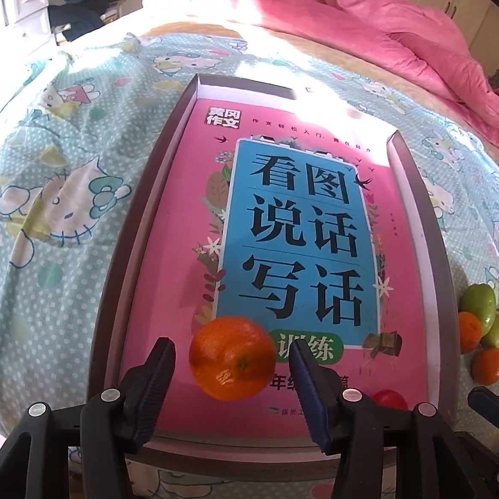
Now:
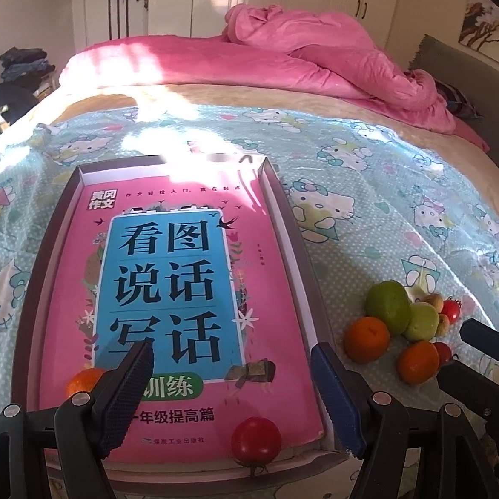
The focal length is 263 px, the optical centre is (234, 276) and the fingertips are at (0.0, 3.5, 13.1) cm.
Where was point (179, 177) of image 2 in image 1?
[309, 120]
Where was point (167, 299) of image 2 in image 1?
[313, 246]
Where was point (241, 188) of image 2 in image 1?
[371, 151]
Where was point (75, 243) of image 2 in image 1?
[190, 155]
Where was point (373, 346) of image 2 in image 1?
[470, 340]
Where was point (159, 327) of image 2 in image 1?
[304, 276]
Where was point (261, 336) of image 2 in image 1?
[393, 307]
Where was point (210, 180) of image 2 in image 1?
[342, 134]
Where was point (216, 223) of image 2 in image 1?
[353, 179]
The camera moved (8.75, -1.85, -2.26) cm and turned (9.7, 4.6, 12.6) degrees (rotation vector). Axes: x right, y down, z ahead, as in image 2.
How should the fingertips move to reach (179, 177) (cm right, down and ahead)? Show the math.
Match in image 1: (309, 120)
Lens distortion: too large to triangulate
Estimated depth ≈ 27.3 cm
Right of the camera ≈ -6.1 cm
Down from the camera ≈ -11.0 cm
From the fingertips = (right, down, depth) − fingertips = (-6.1, -11.0, 27.3) − (0.0, 3.5, 13.1) = (-6.1, -14.5, 14.2) cm
Between the fingers? no
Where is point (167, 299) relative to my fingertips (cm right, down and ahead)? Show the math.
Match in image 1: (313, 246)
Lens distortion: small
With the camera's turn undone = (313, 246) rotated by (-9.7, -4.6, -12.6) degrees = (287, 277)
Shift in x = 287 − 167 = 120 px
Pixels from centre = 287 − 234 = 53 px
Depth = (focal length × move right − pixels from centre × move ahead) ÷ shift = (263 × 8.75 − 53 × (-2.26)) ÷ 120 = (2301.25 − (-119.78)) ÷ 120 = 2421.03 ÷ 120 = 20.2 cm
Right of the camera ≈ -5.3 cm
Down from the camera ≈ 1.8 cm
From the fingertips = (right, down, depth) − fingertips = (-5.3, 1.8, 20.2) − (0.0, 3.5, 13.1) = (-5.3, -1.7, 7.1) cm
Between the fingers? no
